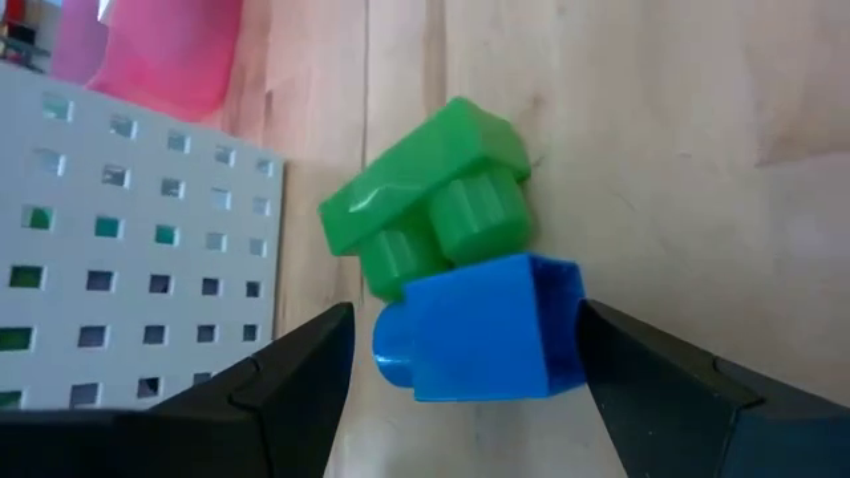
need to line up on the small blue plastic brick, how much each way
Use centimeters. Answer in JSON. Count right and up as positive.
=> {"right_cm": 0.1, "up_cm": -0.2}
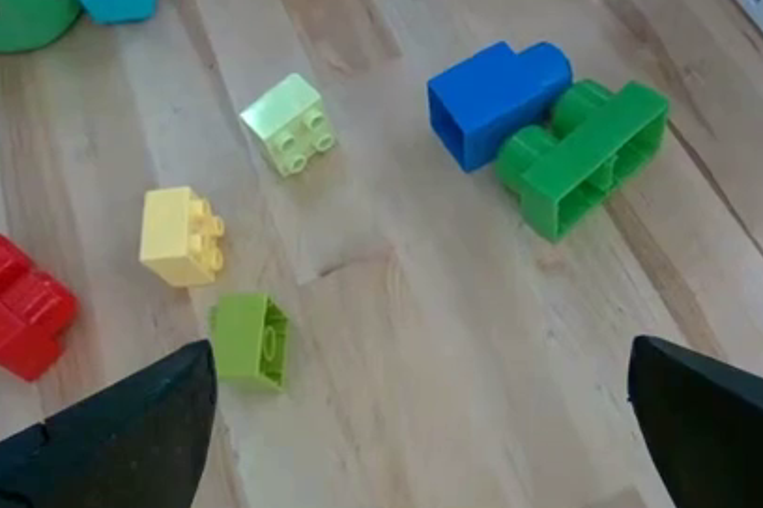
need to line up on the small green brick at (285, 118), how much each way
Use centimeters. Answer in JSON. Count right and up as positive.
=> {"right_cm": -5.1, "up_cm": 2.6}
